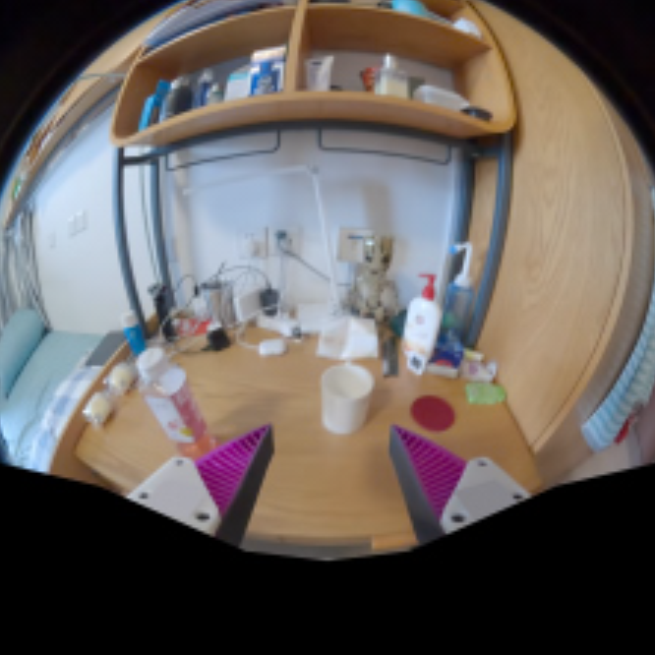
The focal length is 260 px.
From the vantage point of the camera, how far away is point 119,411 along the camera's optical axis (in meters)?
0.38

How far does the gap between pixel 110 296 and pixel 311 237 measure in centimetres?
80.7

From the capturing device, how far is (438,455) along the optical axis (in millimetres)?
108

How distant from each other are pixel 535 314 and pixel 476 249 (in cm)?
25.9

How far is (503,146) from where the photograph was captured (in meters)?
0.31

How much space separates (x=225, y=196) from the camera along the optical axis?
577 mm

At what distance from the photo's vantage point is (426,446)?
119mm

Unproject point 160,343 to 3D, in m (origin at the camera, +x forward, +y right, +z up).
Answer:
(0.565, -0.430, -0.042)

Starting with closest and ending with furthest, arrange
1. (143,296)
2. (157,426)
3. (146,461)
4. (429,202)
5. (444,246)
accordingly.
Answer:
(146,461)
(157,426)
(429,202)
(444,246)
(143,296)

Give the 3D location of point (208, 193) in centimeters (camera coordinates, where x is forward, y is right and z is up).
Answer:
(57.0, -32.1, 36.0)

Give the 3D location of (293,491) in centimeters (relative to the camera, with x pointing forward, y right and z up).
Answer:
(30.2, -4.7, -22.6)

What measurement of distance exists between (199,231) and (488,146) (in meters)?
0.77

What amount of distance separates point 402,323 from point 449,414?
0.28 metres

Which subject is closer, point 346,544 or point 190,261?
point 346,544

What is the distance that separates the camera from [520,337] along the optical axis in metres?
0.39

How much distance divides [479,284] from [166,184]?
0.88 m

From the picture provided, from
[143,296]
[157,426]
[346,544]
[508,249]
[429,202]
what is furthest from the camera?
[143,296]

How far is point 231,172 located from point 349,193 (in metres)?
0.31

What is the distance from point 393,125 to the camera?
386 mm

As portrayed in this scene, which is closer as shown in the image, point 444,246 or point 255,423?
point 255,423

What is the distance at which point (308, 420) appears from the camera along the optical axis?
1.361ft

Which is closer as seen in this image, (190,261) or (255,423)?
(255,423)

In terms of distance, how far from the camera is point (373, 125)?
1.277 feet
